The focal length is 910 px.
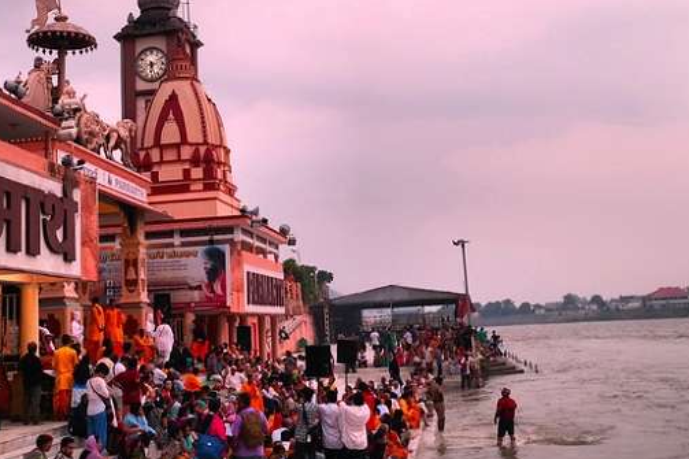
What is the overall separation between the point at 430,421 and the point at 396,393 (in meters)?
2.35

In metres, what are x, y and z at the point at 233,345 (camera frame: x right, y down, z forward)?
(-4.38, 4.52, 36.13)

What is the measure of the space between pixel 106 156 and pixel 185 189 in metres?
17.7

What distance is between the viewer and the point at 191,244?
4177 cm

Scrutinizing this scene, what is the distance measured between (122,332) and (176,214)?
18653 mm

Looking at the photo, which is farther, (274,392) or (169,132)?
(169,132)

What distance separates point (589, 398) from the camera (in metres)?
36.7

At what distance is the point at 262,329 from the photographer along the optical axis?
4745 centimetres

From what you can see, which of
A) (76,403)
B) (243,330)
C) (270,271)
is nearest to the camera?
(76,403)

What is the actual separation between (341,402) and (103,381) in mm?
3616

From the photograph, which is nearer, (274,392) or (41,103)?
(274,392)

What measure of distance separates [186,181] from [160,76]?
21671 millimetres

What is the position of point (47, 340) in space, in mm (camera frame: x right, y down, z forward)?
(-6363, 2366, 19427)

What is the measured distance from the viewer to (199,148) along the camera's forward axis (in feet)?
143

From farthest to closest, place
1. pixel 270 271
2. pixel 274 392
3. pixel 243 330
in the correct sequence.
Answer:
pixel 270 271, pixel 243 330, pixel 274 392

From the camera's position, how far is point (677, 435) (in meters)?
24.5

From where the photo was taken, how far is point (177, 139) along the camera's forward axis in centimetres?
4361

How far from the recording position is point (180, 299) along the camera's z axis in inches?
1497

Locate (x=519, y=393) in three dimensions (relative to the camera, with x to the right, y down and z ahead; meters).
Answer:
(7.10, 6.65, 38.89)

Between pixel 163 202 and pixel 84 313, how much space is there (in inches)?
760

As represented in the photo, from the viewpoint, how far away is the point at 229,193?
4460cm

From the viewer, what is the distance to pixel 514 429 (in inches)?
946

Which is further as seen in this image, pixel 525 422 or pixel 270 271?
pixel 270 271
